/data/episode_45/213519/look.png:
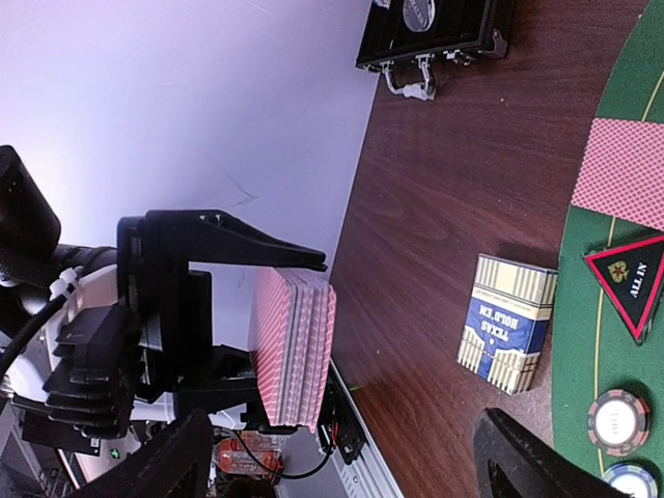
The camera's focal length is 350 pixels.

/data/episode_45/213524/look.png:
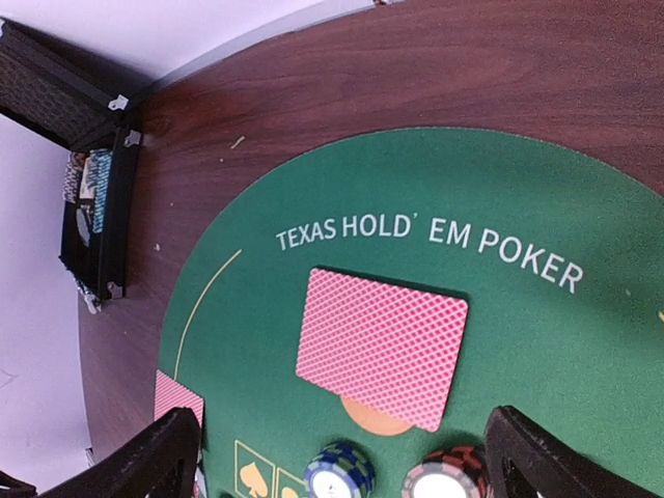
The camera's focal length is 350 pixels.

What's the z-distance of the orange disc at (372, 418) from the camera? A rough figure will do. 166 mm
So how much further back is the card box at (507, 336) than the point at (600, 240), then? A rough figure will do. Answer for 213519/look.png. 45 mm
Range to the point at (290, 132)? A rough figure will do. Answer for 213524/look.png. 216 mm
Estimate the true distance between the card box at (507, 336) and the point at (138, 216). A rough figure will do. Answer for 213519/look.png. 241 mm
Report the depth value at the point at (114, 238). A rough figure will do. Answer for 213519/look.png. 527 mm
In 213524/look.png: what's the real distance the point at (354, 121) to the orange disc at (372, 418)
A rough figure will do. 160 mm
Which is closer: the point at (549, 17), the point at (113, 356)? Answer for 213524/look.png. The point at (549, 17)
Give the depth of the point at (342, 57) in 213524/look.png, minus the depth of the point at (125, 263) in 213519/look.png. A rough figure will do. 44 mm
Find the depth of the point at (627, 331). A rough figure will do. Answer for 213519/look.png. 152 mm
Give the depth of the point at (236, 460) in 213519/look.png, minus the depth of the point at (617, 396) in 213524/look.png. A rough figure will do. 675 mm
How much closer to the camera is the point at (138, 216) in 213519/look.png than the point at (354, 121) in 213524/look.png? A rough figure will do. 35 mm
